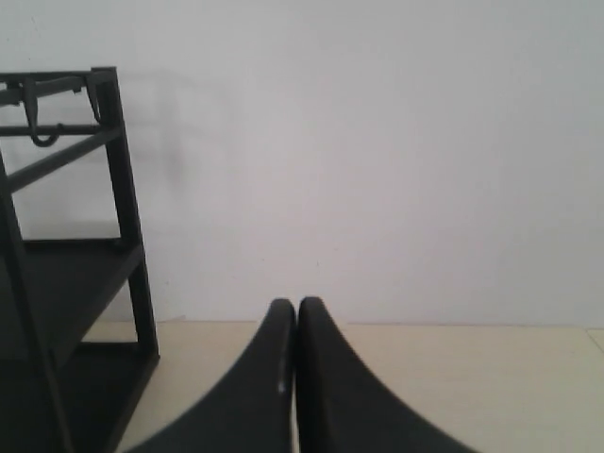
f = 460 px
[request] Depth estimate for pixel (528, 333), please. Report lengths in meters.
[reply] around 0.672 meters
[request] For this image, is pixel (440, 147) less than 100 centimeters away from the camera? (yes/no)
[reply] yes
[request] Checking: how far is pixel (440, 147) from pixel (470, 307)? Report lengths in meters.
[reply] around 0.249 meters
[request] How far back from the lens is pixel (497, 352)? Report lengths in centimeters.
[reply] around 63.4 centimeters
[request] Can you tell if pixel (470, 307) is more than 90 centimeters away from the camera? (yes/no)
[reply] no
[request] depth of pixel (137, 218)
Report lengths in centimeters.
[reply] around 56.8 centimeters
